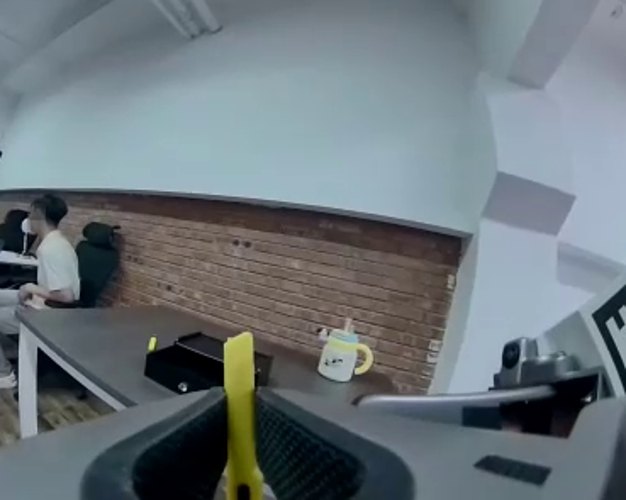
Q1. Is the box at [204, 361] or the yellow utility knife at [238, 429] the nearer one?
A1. yellow utility knife

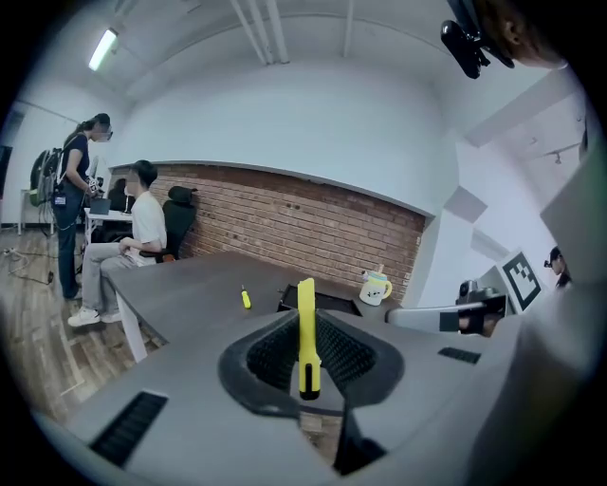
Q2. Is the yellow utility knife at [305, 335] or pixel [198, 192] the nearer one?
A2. yellow utility knife at [305, 335]

